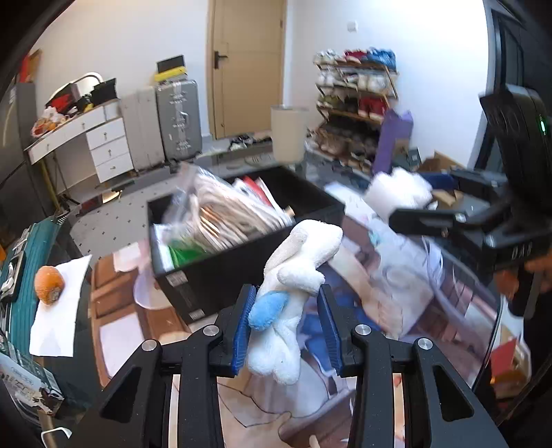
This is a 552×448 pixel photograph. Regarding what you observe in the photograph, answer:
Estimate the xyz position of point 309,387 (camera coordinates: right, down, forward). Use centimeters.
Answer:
(1.8, 11.6, 13.6)

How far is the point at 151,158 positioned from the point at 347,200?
1775 millimetres

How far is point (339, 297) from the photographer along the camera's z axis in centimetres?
20.3

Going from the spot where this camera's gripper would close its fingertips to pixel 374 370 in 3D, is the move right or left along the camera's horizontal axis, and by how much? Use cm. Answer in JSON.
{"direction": "right", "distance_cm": 3.0}

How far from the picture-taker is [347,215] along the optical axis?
1.026 ft

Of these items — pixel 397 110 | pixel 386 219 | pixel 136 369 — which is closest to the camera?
pixel 136 369

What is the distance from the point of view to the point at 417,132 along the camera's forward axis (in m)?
1.197

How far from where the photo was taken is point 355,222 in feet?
0.989

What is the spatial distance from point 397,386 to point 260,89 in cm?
273.2

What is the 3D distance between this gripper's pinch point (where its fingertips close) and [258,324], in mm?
43

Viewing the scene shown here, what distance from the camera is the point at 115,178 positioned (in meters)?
1.361

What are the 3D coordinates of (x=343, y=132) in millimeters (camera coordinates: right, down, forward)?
(474, -887, 1546)

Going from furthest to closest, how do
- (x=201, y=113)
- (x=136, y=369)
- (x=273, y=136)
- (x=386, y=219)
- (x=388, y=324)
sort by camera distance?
1. (x=201, y=113)
2. (x=273, y=136)
3. (x=388, y=324)
4. (x=386, y=219)
5. (x=136, y=369)

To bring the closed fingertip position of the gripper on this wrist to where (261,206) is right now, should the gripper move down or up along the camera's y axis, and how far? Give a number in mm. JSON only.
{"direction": "up", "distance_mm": 63}

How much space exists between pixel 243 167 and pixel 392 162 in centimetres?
119.4

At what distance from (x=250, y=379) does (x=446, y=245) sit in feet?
1.082

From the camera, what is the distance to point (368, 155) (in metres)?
1.501

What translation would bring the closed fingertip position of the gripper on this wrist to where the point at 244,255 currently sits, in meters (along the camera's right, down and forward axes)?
(-0.032, -0.022, 0.031)

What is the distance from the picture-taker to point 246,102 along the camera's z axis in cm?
206.6

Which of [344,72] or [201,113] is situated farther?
[201,113]

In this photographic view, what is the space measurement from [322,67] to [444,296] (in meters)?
1.963

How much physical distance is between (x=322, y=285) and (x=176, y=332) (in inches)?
5.61

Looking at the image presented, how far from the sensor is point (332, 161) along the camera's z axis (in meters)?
0.500

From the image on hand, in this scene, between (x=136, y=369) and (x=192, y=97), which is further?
(x=192, y=97)

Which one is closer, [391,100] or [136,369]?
[136,369]

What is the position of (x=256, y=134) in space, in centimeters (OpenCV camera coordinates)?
(-35.6, -126.8, 232.3)

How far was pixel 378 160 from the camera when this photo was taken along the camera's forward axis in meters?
1.326
